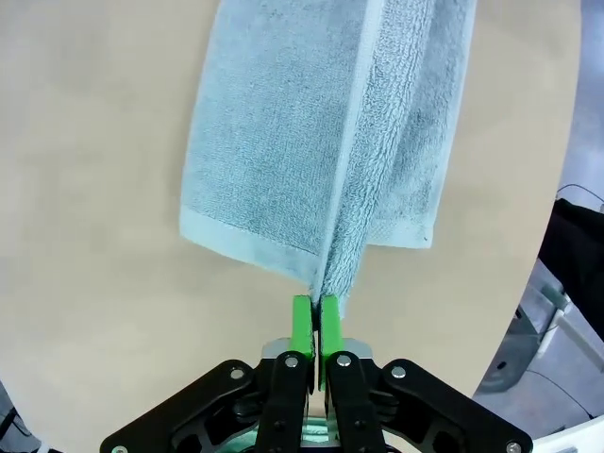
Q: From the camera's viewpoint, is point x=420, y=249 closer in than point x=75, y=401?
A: Yes.
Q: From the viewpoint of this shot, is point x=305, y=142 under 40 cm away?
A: Yes.
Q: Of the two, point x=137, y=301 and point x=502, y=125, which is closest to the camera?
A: Point x=502, y=125.
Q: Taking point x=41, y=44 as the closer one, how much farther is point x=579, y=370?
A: 142.6 cm.
